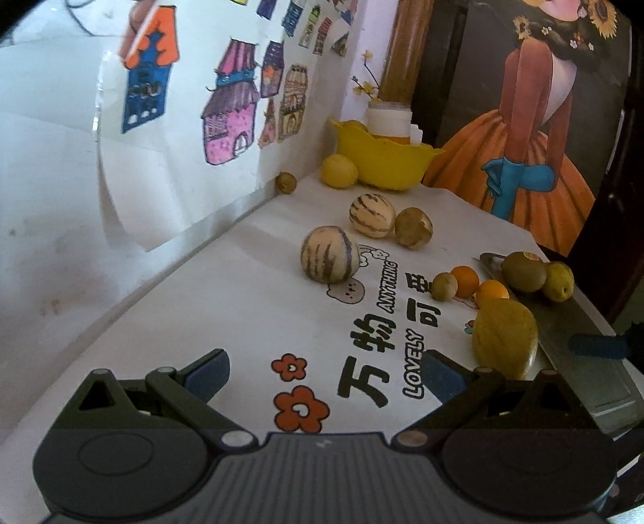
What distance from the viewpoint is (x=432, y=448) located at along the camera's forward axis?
0.176ft

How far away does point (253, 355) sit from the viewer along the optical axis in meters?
0.176

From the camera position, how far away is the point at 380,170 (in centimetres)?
47.7

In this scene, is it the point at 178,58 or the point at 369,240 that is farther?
the point at 369,240

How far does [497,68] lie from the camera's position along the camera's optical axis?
582 mm

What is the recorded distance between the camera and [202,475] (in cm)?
4.5

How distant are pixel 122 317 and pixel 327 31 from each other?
0.436 metres

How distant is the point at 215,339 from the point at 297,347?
54 millimetres

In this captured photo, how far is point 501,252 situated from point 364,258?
0.267m

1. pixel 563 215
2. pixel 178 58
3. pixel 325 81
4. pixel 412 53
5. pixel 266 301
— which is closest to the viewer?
pixel 178 58

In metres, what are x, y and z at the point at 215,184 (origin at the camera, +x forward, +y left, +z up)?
(0.235, 0.093, 0.081)

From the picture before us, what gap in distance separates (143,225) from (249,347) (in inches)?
3.95

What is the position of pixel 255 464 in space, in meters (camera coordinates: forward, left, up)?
(0.050, 0.014, -0.036)

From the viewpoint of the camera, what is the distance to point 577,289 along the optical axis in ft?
1.121

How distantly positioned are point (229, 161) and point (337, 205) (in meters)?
0.197

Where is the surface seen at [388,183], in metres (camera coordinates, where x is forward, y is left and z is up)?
(0.498, -0.113, 0.169)

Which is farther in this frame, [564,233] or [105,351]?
[564,233]

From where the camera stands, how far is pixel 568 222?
0.737 metres

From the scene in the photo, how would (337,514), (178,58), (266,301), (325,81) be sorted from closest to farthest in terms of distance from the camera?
(337,514) → (178,58) → (266,301) → (325,81)

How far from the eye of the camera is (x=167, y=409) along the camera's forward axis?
73mm

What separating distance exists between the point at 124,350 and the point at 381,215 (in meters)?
0.278

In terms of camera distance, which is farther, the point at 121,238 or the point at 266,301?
the point at 266,301

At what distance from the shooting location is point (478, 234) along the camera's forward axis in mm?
455
